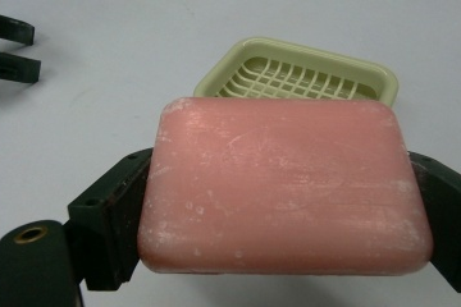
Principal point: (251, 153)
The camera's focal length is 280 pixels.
Operator: Write the position of the pink soap bar relative to the camera as x, y, z, in mm, using the axes x right, y forward, z up.
Robot: (8, 70, -10)
